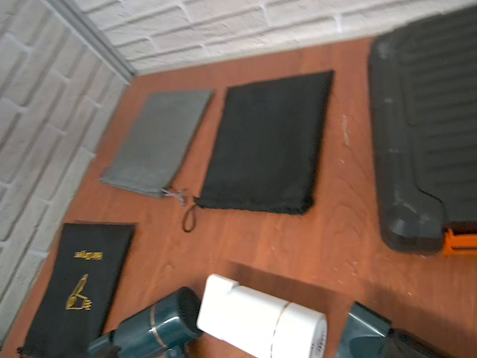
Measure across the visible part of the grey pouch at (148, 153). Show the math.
True size ≈ 23.3 cm
Edges: (133, 191), (175, 91)
Size in the image = √((175 − 133)² + (191 − 91)²) = 108 px
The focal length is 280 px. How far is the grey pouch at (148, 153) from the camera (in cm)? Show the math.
Distance = focal length × true size / size in the image = 280 × 23.3 / 108 = 60.4 cm
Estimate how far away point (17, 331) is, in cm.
55.3
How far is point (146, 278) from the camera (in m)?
0.464
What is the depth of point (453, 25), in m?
0.316
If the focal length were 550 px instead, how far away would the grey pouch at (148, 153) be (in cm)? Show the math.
Distance = focal length × true size / size in the image = 550 × 23.3 / 108 = 118.7 cm
